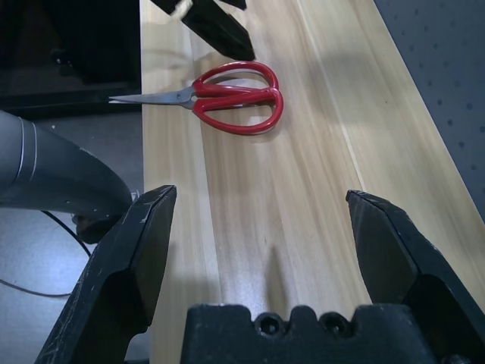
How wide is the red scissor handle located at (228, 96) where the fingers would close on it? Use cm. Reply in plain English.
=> My estimate is 7.1 cm.
